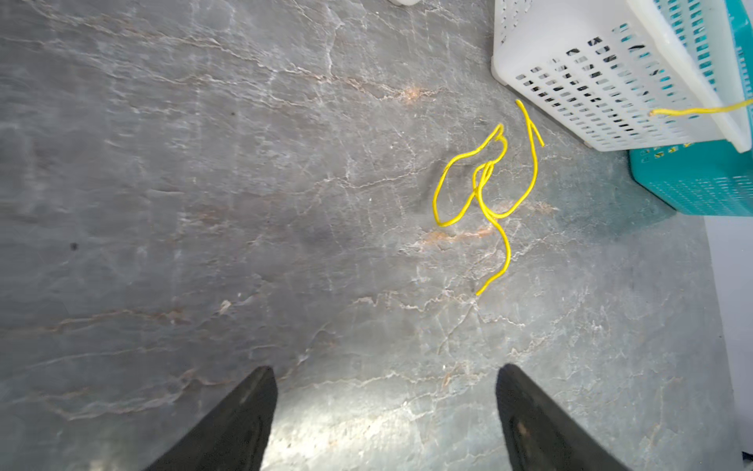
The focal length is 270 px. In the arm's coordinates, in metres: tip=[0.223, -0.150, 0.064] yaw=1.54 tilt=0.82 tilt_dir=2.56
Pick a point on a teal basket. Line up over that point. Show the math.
Teal basket: pixel (678, 174)
Where the gripper would land: (328, 354)
Offset right in the picture ~ 0.412 m
Offset up in the picture ~ 0.157 m
Picture right, in the arm's axes = (cos(yaw), sin(yaw)) = (cos(1.54), sin(1.54)) = (0.031, 1.000)
Picture up, in the arm's axes = (-sin(yaw), cos(yaw)) = (-1.000, 0.031)
Move = offset right * picture right + offset up * picture up = 0.412 * (0.031, 1.000) + 0.157 * (-1.000, 0.031) = (-0.144, 0.417) m
New position = tip + move = (0.223, -0.150) + (-0.144, 0.417) = (0.079, 0.267) m
Distance to move = sqrt((-0.144)**2 + 0.417**2) = 0.441 m
Already lined up (within 0.02 m)? 0.441 >= 0.02, so no
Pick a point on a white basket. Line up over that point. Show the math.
White basket: pixel (597, 59)
Where the gripper would land: (328, 354)
Offset right in the picture ~ 0.165 m
Offset up in the picture ~ 0.180 m
Picture right, in the arm's axes = (cos(yaw), sin(yaw)) = (cos(1.54), sin(1.54)) = (0.031, 1.000)
Picture up, in the arm's axes = (-sin(yaw), cos(yaw)) = (-1.000, 0.031)
Move = offset right * picture right + offset up * picture up = 0.165 * (0.031, 1.000) + 0.180 * (-1.000, 0.031) = (-0.175, 0.171) m
New position = tip + move = (0.223, -0.150) + (-0.175, 0.171) = (0.048, 0.021) m
Distance to move = sqrt((-0.175)**2 + 0.171**2) = 0.245 m
Already lined up (within 0.02 m)? 0.245 >= 0.02, so no
